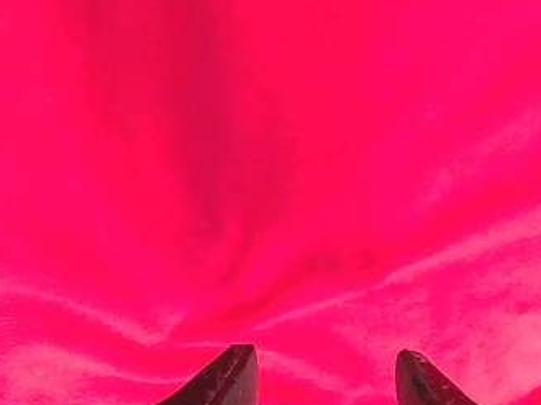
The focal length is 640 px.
Question: Is the red cloth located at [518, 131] at a distance of less than 4 centimeters from the tips of the gripper fingers? Reply YES or NO.
Answer: NO

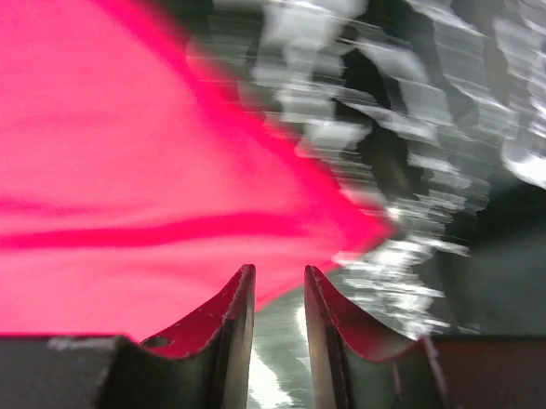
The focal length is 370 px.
Question: Is the red cloth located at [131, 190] at a distance of less than 18 centimeters from the tips of the gripper fingers? Reply YES or NO.
Answer: YES

